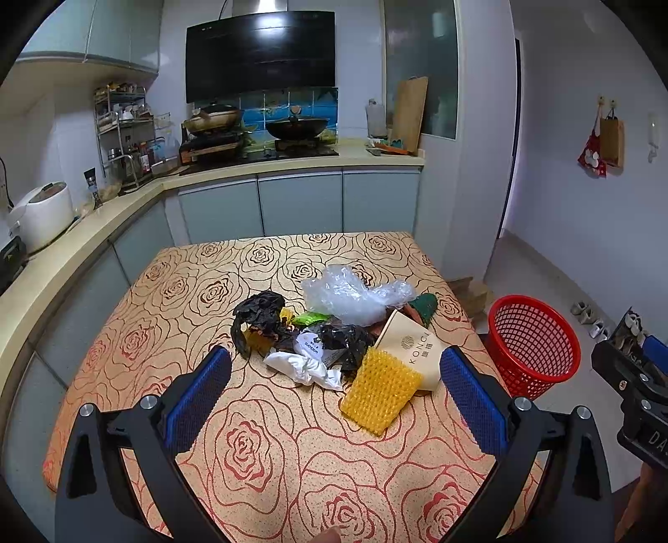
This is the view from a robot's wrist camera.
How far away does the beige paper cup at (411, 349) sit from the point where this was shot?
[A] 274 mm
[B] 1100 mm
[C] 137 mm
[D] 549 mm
[A]

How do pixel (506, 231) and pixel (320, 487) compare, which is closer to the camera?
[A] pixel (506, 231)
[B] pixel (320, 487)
[B]

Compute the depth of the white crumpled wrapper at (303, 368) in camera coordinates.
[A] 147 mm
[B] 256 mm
[B]

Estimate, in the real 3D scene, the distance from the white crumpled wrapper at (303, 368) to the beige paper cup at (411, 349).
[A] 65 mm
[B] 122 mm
[B]

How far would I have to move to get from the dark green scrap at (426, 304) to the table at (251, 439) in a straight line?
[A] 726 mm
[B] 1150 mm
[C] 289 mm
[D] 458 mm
[C]

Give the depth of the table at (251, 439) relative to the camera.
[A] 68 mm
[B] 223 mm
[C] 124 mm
[B]

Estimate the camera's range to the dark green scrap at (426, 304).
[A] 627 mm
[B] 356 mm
[B]

